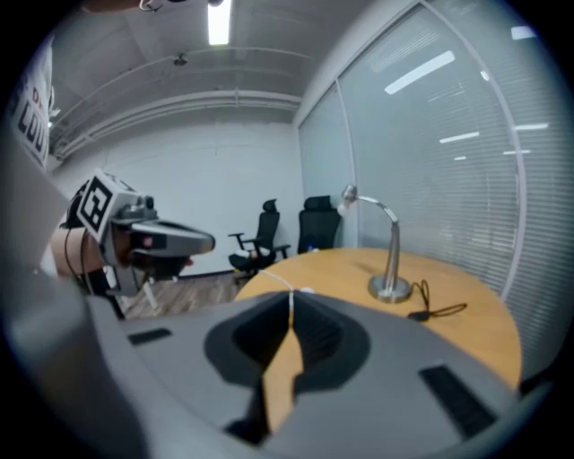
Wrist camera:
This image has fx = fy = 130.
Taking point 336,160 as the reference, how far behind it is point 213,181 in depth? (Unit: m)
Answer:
Around 0.62 m deeper.
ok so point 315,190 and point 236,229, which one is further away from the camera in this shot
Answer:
I'd go with point 236,229.
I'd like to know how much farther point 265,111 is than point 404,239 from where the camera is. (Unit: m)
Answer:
by 1.23 m
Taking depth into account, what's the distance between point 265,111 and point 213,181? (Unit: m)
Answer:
Around 1.55 m.
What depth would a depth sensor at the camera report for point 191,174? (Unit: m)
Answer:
Approximately 1.75 m.
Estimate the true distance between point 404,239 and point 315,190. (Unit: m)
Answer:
They're about 1.25 m apart.
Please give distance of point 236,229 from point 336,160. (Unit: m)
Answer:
Best guess: 1.70 m.
